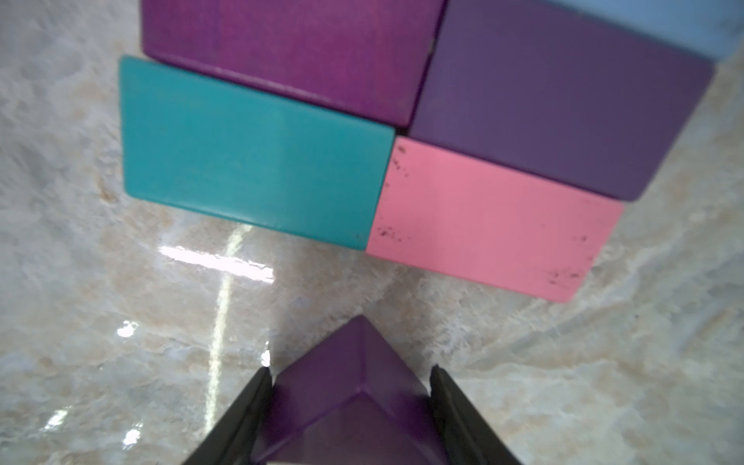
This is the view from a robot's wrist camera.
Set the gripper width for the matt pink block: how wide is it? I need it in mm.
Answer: 29 mm wide.
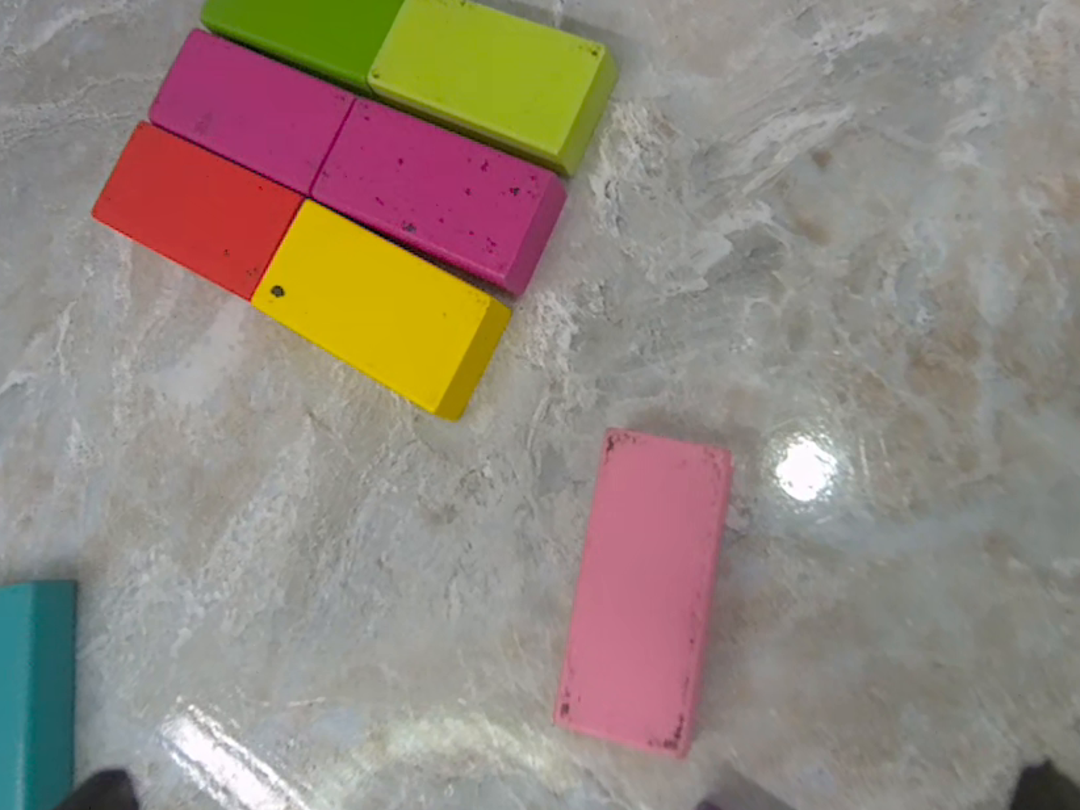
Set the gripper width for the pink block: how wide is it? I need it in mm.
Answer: 29 mm wide.
